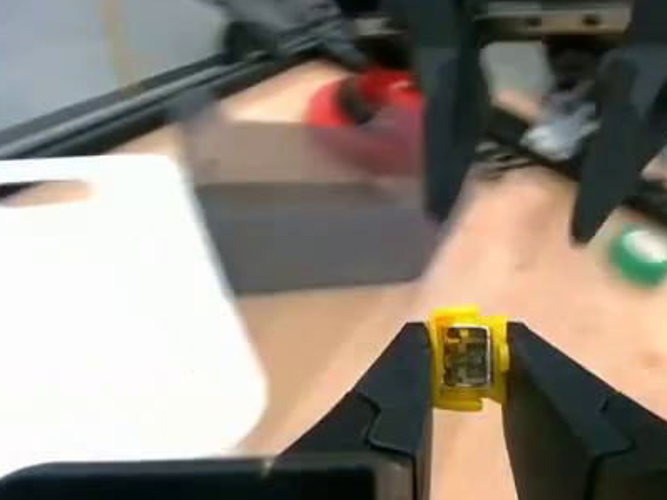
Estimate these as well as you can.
[request] Tell me how far into the scene the yellow stapler seen at 462,358 sits, measured from the camera.
a: 0.194m
b: 0.094m
c: 0.046m
[reply] b
[request] Tell me how far into the scene pixel 447,305 sits, measured from the camera.
a: 0.408m
b: 0.695m
c: 2.013m
d: 1.183m
[reply] a
[request] Tell me how far into the scene pixel 363,178 sits, measured from the camera.
a: 1.396m
b: 0.504m
c: 0.839m
d: 2.323m
[reply] b
[request] Tell me how far into the scene pixel 385,293 sits, measured from the camera.
a: 0.229m
b: 0.407m
c: 0.073m
d: 0.129m
[reply] b
[request] Tell me how far into the scene pixel 45,290 sits, measured from the camera.
a: 0.288m
b: 0.185m
c: 0.448m
[reply] a
[request] Tell me how far into the scene pixel 12,288 sits, measured from the camera.
a: 0.617m
b: 0.291m
c: 0.137m
d: 0.065m
[reply] b
[request] Give me the depth of pixel 76,86.
a: 2.196m
b: 3.727m
c: 1.294m
[reply] a
